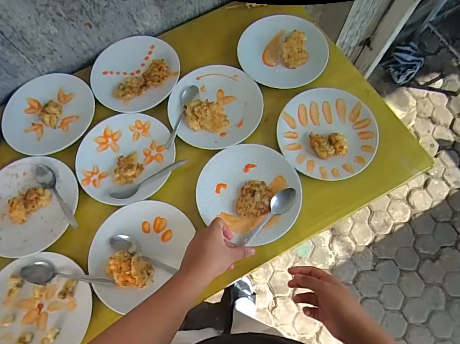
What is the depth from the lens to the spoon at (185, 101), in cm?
67.3
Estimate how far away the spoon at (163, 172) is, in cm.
62.6
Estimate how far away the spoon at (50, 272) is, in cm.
56.7
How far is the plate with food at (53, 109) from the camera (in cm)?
70.0
